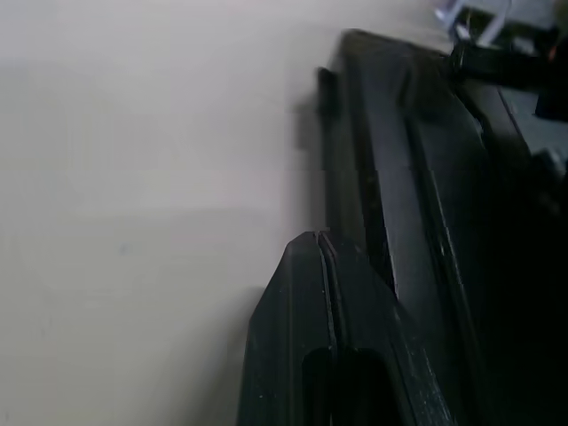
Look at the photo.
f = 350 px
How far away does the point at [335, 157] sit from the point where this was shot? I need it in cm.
13.7 cm.
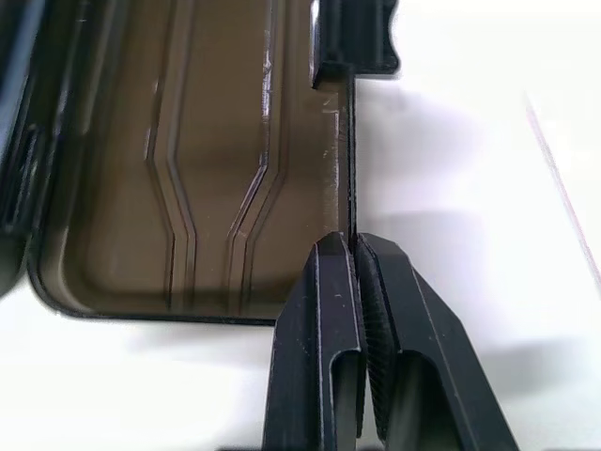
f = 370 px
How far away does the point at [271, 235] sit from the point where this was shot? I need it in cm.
11.0 cm.
